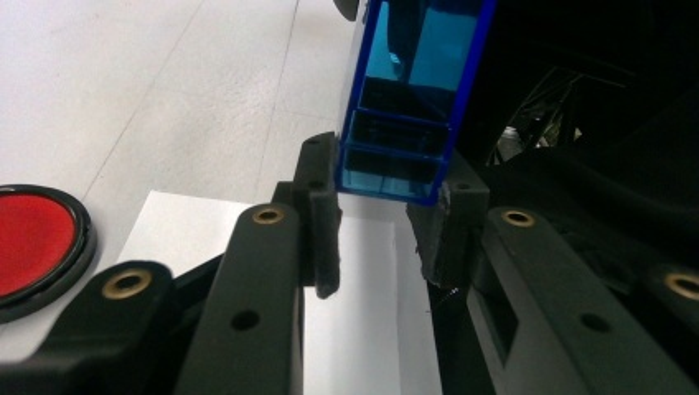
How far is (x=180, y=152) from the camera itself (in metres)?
0.233

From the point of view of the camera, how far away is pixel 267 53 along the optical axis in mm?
326

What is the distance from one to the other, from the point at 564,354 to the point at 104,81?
12.30 inches

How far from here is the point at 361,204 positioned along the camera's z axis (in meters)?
0.241

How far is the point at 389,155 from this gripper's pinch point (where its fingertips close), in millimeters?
16

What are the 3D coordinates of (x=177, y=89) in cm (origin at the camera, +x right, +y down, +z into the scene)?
(-13.0, -8.2, 26.9)

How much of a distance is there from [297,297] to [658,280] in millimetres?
66

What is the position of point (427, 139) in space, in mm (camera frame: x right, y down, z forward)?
(20, -15, 93)

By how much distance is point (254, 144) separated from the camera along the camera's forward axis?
0.828 feet

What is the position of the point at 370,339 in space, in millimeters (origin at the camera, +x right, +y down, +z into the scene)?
(11, 74, 186)

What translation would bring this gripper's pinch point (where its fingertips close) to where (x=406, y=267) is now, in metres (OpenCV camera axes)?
(0.030, 0.047, 0.111)

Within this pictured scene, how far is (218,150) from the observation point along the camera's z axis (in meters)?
0.241

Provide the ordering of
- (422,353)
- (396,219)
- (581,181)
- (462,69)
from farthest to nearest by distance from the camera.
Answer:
(581,181) → (396,219) → (422,353) → (462,69)

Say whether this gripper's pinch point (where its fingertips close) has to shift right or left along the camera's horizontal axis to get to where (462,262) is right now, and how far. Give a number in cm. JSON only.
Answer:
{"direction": "right", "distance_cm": 2.5}

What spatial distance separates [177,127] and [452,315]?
8.52 inches

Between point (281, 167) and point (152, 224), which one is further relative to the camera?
point (281, 167)

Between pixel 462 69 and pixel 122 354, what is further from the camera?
pixel 462 69

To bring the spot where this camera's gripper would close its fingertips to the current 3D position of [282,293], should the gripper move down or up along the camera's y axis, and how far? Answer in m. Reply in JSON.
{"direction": "down", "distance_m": 0.020}

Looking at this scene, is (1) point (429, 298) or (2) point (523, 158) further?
(2) point (523, 158)

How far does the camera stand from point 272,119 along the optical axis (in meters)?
0.272

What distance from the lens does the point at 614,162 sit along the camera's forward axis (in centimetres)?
30.4

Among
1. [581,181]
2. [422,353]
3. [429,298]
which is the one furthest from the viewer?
[581,181]

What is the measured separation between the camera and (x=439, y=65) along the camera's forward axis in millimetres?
89

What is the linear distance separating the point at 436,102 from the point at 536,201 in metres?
0.236

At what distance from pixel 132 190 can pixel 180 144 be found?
0.045m

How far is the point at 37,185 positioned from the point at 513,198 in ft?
1.040

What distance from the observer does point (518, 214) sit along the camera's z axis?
0.270 feet
